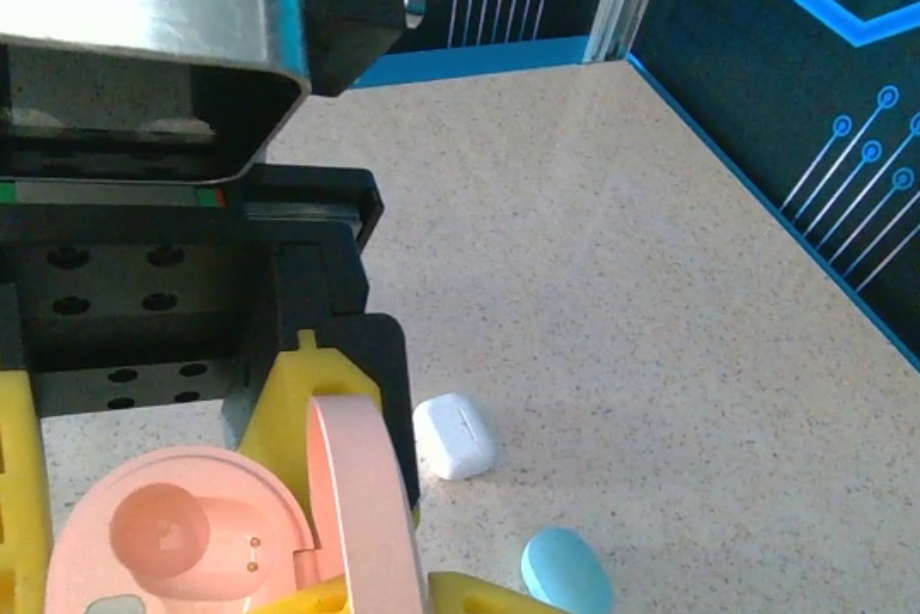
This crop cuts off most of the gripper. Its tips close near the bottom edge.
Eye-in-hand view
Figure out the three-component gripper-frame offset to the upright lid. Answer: The upright lid is 5 mm left, 21 mm up and 10 mm back.
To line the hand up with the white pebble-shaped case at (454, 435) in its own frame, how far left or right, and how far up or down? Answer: In gripper coordinates, pointing the fingers straight at the white pebble-shaped case at (454, 435) calls for a shift of 35 mm right and 165 mm down.
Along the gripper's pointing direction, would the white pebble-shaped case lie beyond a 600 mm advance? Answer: No.
